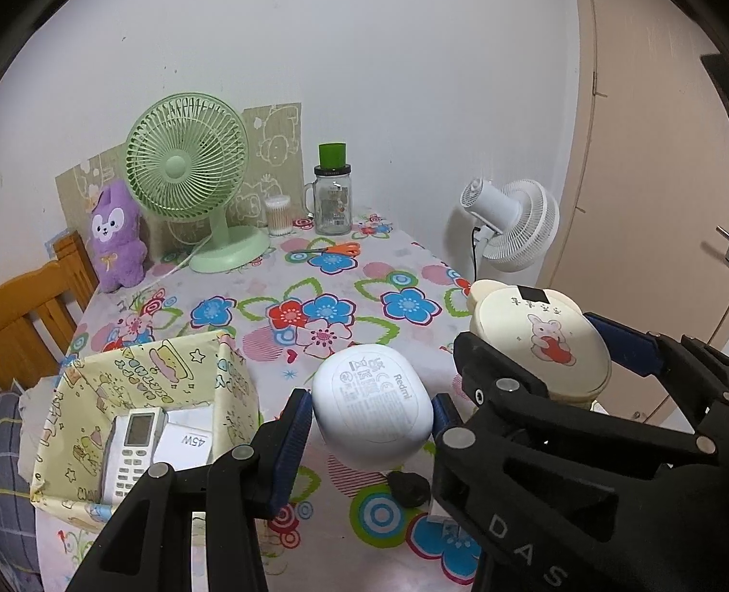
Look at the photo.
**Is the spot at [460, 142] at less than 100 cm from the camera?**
yes

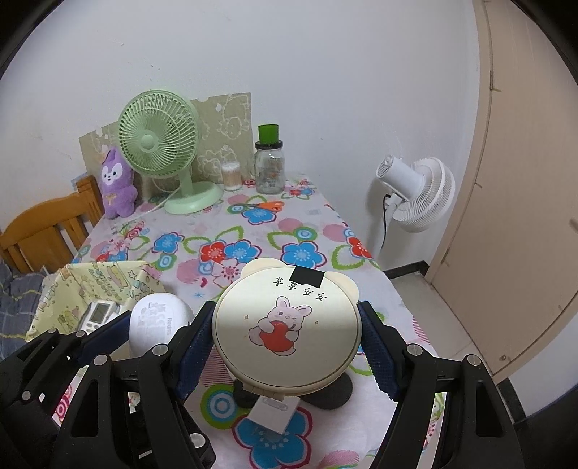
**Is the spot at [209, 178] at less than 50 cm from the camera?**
no

